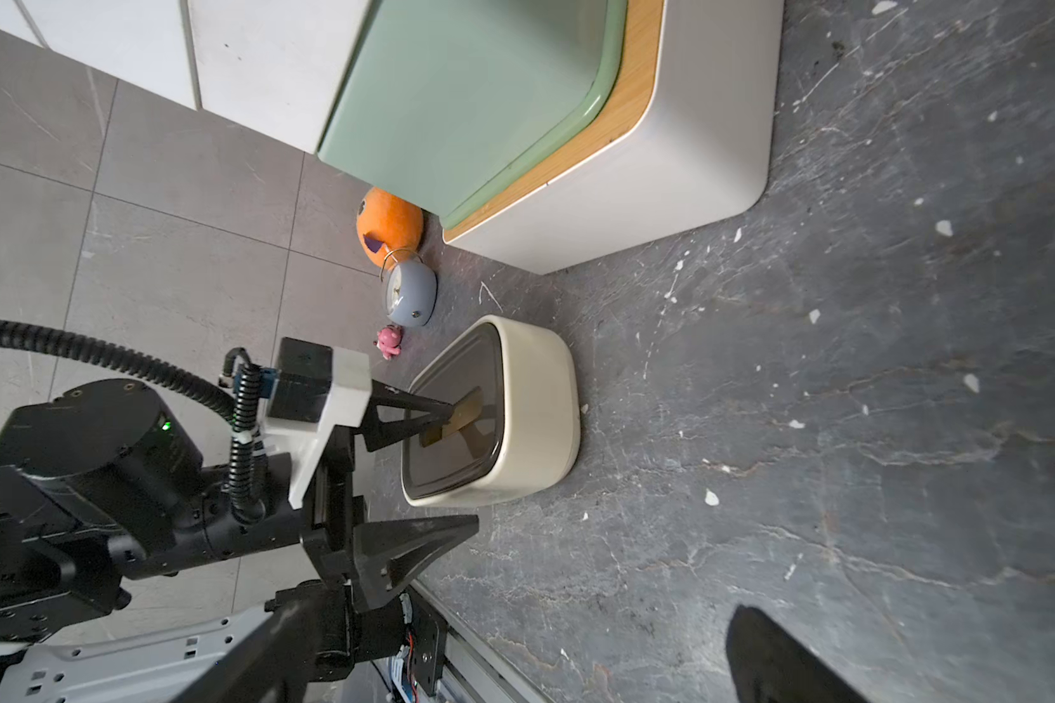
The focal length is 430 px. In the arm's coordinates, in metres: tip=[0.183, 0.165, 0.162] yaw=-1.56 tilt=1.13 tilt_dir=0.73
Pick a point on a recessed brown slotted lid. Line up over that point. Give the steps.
Recessed brown slotted lid: pixel (480, 381)
Spot straight below the gripper: (826, 576)
Error right in the image ≈ -0.174 m
Error up in the image ≈ 0.108 m
Image right, in the arm's axes = (cos(yaw), sin(yaw)) = (cos(-1.56), sin(-1.56)) = (0.011, -1.000)
Image up, in the arm's axes = (-sin(yaw), cos(yaw)) = (1.000, 0.011)
Move = error right · image right + error up · image up = -0.174 · (0.011, -1.000) + 0.108 · (1.000, 0.011) = (0.106, 0.175) m
Target = tip + move = (0.183, 0.165) + (0.106, 0.175) = (0.289, 0.340) m
Distance to move = √(0.106² + 0.175²) = 0.205 m
Lined up to begin with (within 0.02 m)? 0.205 ≥ 0.02, so no
